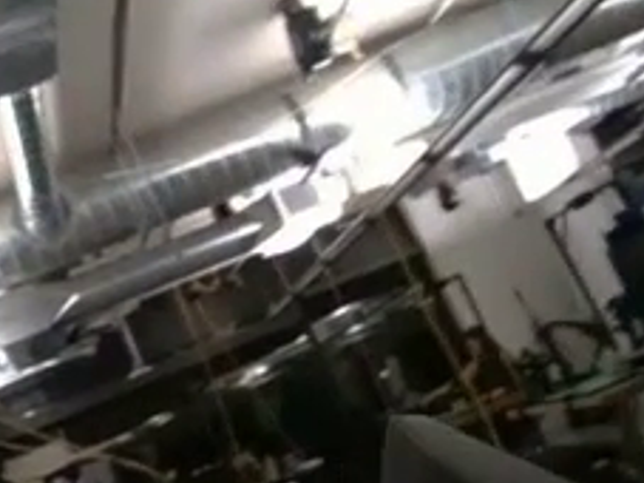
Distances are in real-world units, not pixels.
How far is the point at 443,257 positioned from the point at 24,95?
131.06 inches

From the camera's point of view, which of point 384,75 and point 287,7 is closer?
point 287,7

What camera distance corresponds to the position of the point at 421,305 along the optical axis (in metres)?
6.059

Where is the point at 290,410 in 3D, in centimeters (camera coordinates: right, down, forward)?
(-20.7, 105.6, 584.8)

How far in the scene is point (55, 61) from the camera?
3035 mm

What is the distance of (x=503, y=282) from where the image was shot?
5.998 metres

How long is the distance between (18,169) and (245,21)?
4.080 feet

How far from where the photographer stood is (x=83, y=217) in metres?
4.889

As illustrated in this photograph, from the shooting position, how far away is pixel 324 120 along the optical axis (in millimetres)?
5142

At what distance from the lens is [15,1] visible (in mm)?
2588

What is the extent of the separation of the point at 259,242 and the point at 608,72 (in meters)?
2.266

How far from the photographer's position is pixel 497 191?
20.396ft

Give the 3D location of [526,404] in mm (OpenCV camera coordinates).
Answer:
(1133, 949, 5696)

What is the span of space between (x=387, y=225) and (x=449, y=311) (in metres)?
0.705

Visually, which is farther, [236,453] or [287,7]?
[236,453]

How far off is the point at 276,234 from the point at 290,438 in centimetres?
127.3

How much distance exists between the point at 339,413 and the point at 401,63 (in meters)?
2.143

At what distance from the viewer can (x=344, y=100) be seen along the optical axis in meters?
5.181

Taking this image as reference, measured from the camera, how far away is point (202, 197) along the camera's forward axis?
5.277 metres

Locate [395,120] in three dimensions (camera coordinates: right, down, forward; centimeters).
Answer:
(36.9, -65.4, 533.1)
